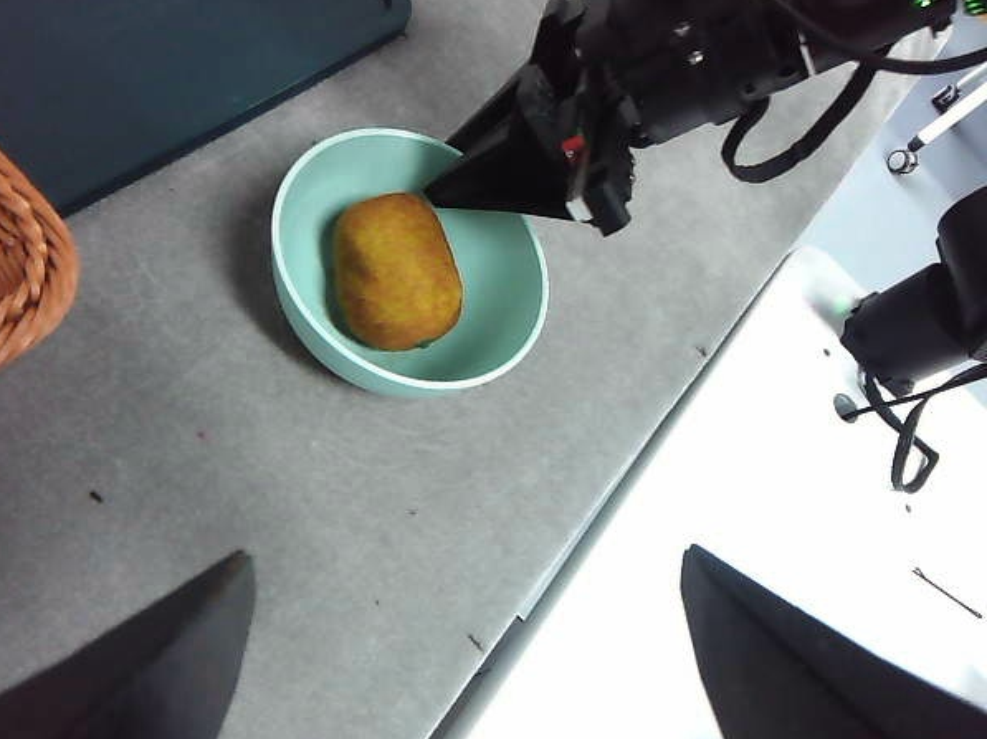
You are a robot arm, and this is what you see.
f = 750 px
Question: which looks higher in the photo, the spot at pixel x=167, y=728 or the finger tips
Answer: The finger tips.

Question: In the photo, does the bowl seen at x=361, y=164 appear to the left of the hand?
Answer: Yes.

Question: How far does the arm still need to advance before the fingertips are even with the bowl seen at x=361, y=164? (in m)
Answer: Approx. 0.241 m.

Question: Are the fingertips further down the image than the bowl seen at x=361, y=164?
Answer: Yes.

